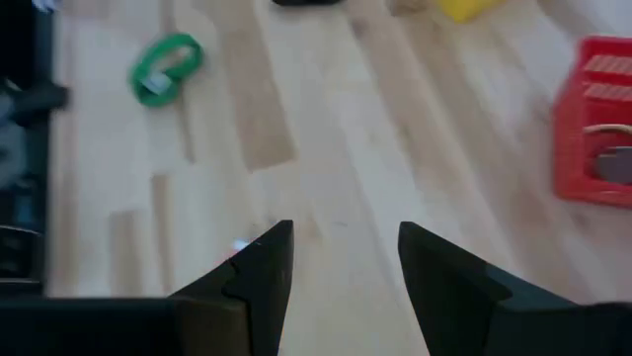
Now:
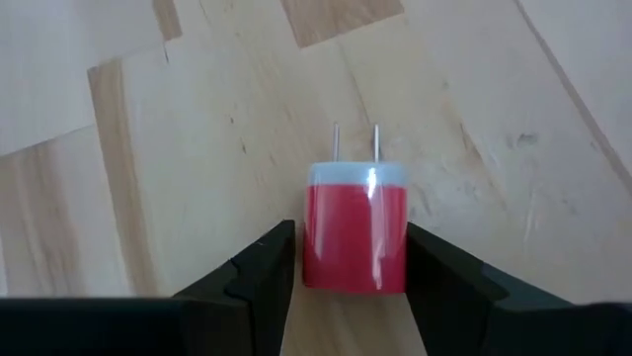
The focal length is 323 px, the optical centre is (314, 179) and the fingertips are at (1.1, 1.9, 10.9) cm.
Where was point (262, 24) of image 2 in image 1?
[232, 160]
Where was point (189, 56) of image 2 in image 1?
[198, 173]
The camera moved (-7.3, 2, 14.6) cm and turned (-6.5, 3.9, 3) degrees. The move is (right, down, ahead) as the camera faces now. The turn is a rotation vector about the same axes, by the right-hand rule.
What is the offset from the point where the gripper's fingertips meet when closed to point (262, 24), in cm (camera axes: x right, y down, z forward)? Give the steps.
In image 1: (232, 160)
Lens distortion: small
Without the rotation = (232, 160) rotated by (6.5, -3.9, -3) degrees = (205, 127)
Parallax in y = 127 - 24 = 103 px
Pixels from centre = 127 - 179 = -52 px
Depth = (focal length · move down - pixels from centre · move ahead) / parallax = (323 · 2 - (-52) · 14.6) / 103 = (646 - (-759.2)) / 103 = 1405.2 / 103 = 13.6 cm
Right of the camera = (x - centre x) · depth / focal length = (262 - 314) · 13.6 / 323 = -2.2 cm
Down from the camera = (y - centre y) · depth / focal length = (24 - 179) · 13.6 / 323 = -6.5 cm
From the fingertips = (right, down, depth) - fingertips = (-2.2, -6.5, 13.6) - (1.1, 1.9, 10.9) = (-3.3, -8.4, 2.7) cm
Is that point where the fingertips would close? no
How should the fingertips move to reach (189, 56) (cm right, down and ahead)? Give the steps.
In image 1: (198, 173)
Lens distortion: small
Without the rotation = (198, 173) rotated by (6.5, -3.9, -3) degrees = (170, 142)
Parallax in y = 142 - 56 = 86 px
Pixels from centre = 142 - 179 = -37 px
Depth = (focal length · move down - pixels from centre · move ahead) / parallax = (323 · 2 - (-37) · 14.6) / 86 = (646 - (-540.2)) / 86 = 1186.2 / 86 = 13.8 cm
Right of the camera = (x - centre x) · depth / focal length = (189 - 314) · 13.8 / 323 = -5.3 cm
Down from the camera = (y - centre y) · depth / focal length = (56 - 179) · 13.8 / 323 = -5.3 cm
From the fingertips = (right, down, depth) - fingertips = (-5.3, -5.3, 13.8) - (1.1, 1.9, 10.9) = (-6.4, -7.2, 2.9) cm
Is that point where the fingertips would close? no
